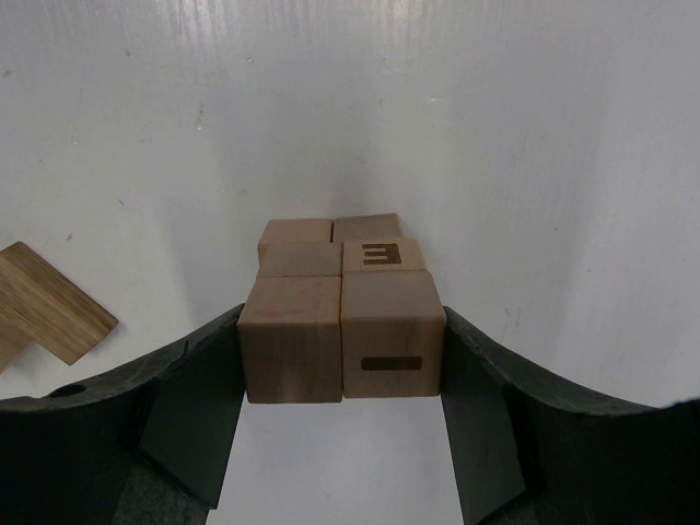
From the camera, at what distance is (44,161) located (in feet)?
0.61

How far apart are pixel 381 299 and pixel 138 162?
0.429 ft

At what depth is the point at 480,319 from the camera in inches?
9.01

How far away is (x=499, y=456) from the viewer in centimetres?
7.8

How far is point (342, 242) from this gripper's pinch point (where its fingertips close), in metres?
0.03

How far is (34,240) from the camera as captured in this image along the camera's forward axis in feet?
0.67

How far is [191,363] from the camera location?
95 millimetres

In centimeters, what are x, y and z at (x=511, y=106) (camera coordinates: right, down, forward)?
(6.5, -6.5, 18.2)

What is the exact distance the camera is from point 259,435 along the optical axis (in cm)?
26.2

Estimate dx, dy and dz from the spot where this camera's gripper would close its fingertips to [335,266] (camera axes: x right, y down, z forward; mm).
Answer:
(-3, -16, 3)

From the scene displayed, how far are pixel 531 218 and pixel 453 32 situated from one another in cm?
9.0

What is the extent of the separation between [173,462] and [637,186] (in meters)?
0.21

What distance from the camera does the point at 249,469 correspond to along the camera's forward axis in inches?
10.82

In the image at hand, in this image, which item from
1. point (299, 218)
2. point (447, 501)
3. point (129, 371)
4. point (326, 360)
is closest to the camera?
point (129, 371)

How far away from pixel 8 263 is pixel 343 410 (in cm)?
18.5

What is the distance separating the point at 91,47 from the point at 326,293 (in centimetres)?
13.9

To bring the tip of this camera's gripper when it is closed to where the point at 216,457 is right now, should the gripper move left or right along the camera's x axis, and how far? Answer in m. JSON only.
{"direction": "left", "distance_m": 0.032}

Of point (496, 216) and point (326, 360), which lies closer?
point (326, 360)

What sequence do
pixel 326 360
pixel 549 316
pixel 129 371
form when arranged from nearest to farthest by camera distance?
pixel 129 371 < pixel 326 360 < pixel 549 316

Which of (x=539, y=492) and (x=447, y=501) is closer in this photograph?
(x=539, y=492)

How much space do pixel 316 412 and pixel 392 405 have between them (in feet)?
0.15

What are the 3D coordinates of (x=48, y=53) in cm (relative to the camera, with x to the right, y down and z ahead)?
(-12.3, -8.2, 16.9)

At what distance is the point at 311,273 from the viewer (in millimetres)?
148

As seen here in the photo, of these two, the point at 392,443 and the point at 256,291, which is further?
the point at 392,443

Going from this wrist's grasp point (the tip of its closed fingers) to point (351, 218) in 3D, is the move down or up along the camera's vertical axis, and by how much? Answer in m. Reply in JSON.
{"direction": "up", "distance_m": 0.038}

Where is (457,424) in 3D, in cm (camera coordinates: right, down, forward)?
(2.6, 4.3, 11.1)

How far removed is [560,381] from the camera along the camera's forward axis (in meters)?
0.08
